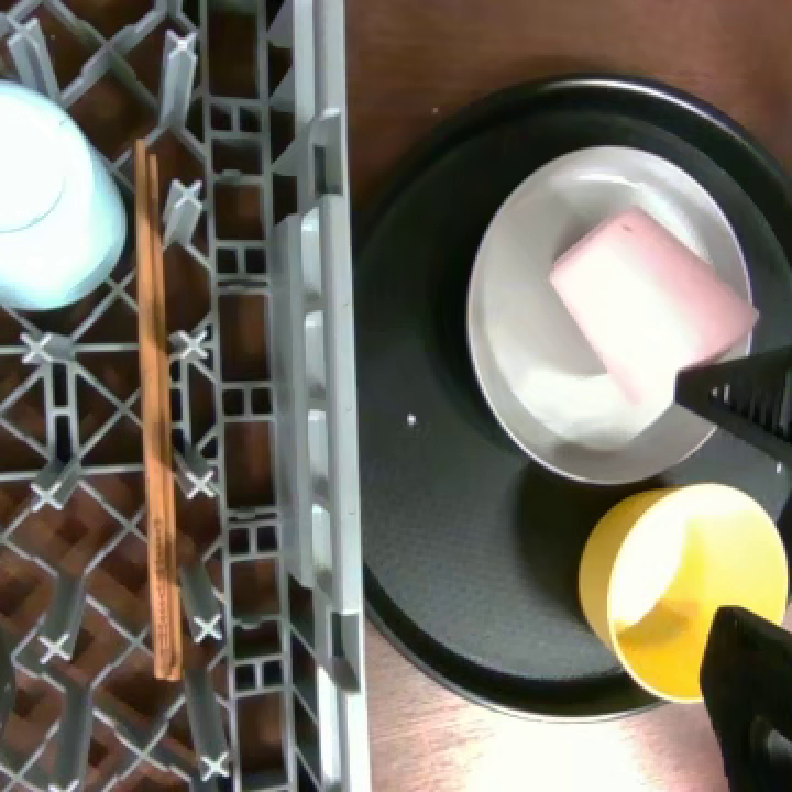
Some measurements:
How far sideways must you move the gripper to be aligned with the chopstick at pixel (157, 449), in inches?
It comes to 3.6 inches left.

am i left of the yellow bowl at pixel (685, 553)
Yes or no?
Yes

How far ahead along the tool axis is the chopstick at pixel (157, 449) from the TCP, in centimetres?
Approximately 20.5 centimetres.

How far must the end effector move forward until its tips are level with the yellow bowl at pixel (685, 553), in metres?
Still 0.280 metres.

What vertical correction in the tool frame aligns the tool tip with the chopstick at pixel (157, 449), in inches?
You'd move 3.5 inches down.

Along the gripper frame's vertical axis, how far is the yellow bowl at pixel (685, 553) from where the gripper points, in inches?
You'd move 8.1 inches down.

